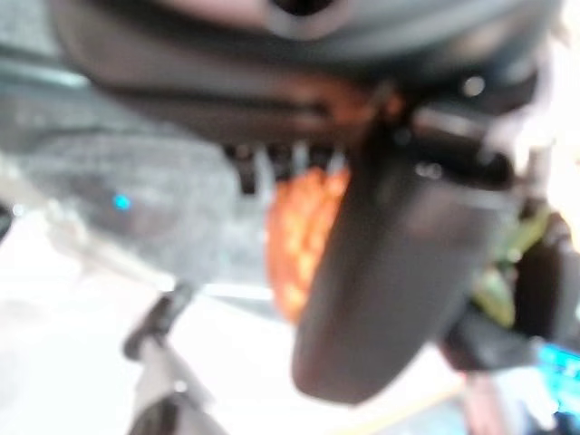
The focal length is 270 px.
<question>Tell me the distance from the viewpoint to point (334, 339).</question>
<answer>6.8 centimetres</answer>
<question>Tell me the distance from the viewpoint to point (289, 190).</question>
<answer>13.7 centimetres</answer>
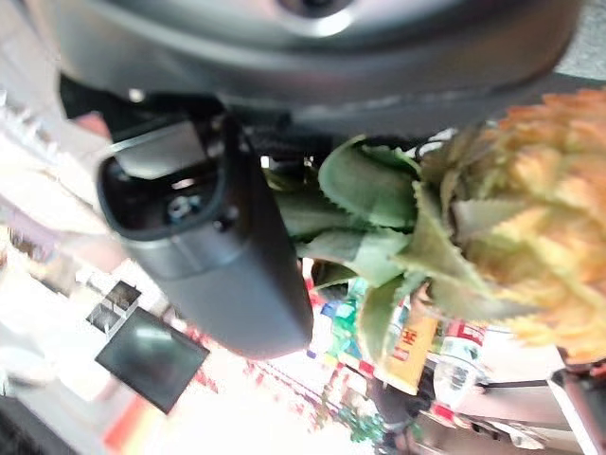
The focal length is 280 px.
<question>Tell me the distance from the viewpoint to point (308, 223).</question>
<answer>8.7 centimetres</answer>
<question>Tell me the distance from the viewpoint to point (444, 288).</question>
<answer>9.6 centimetres</answer>
